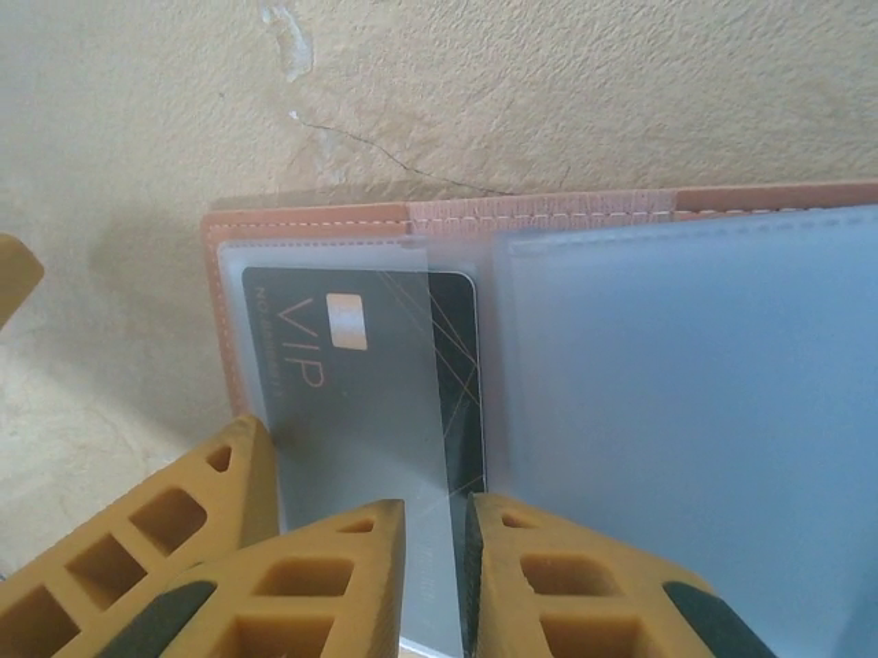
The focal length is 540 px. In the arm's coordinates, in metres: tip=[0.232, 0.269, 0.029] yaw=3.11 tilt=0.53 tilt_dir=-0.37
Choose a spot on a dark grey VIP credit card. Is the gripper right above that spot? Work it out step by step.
Dark grey VIP credit card: pixel (364, 377)
Going straight down, the gripper lands at: (468, 488)
Offset right in the image ≈ -0.023 m
Offset up in the image ≈ 0.018 m
Image right, in the arm's axes = (cos(yaw), sin(yaw)) = (cos(3.11), sin(3.11)) = (-1.000, 0.032)
Image up, in the arm's axes = (-sin(yaw), cos(yaw)) = (-0.032, -1.000)
Move = offset right × image right + offset up × image up = -0.023 × (-1.000, 0.032) + 0.018 × (-0.032, -1.000) = (0.022, -0.019) m
Goal = tip + move = (0.232, 0.269) + (0.022, -0.019) = (0.254, 0.250) m
Distance to move = √(0.022² + (-0.019)²) = 0.029 m
Lined up (within 0.02 m)? 0.029 ≥ 0.02, so no
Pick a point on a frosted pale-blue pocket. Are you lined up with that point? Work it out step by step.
Frosted pale-blue pocket: pixel (686, 398)
Going straight down, the gripper lands at: (468, 488)
Offset right in the image ≈ 0.034 m
Offset up in the image ≈ 0.025 m
Image right, in the arm's axes = (cos(yaw), sin(yaw)) = (cos(3.11), sin(3.11)) = (-1.000, 0.032)
Image up, in the arm's axes = (-sin(yaw), cos(yaw)) = (-0.032, -1.000)
Move = offset right × image right + offset up × image up = 0.034 × (-1.000, 0.032) + 0.025 × (-0.032, -1.000) = (-0.035, -0.024) m
Goal = tip + move = (0.232, 0.269) + (-0.035, -0.024) = (0.197, 0.245) m
Distance to move = √((-0.035)² + (-0.024)²) = 0.042 m
Lined up (within 0.02 m)? 0.042 ≥ 0.02, so no
